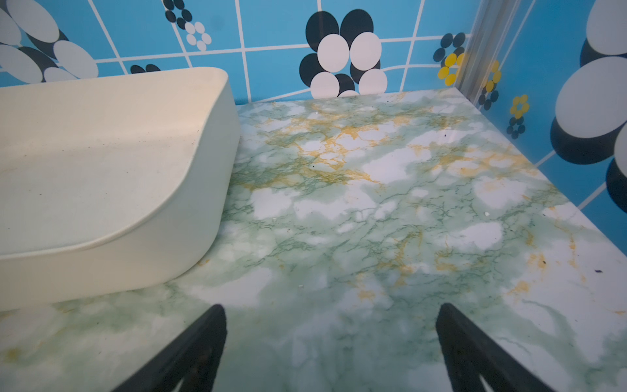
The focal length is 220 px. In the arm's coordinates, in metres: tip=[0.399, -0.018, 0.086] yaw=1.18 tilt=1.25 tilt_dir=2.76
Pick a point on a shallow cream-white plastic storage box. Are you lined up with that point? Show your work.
Shallow cream-white plastic storage box: pixel (118, 149)
Spot straight below the gripper: (329, 356)
Offset right in the picture ≈ -0.296 m
Offset up in the picture ≈ 0.221 m
Picture right, in the arm's axes = (cos(yaw), sin(yaw)) = (cos(1.18), sin(1.18)) = (0.381, 0.925)
Picture up, in the arm's axes = (-sin(yaw), cos(yaw)) = (-0.925, 0.381)
Move = offset right × picture right + offset up × picture up = -0.296 × (0.381, 0.925) + 0.221 × (-0.925, 0.381) = (-0.317, -0.190) m
Target = tip + move = (0.399, -0.018) + (-0.317, -0.190) = (0.082, -0.208) m
Length of the move = √((-0.317)² + (-0.190)²) = 0.370 m
Lined up (within 0.02 m)? 0.370 ≥ 0.02, so no
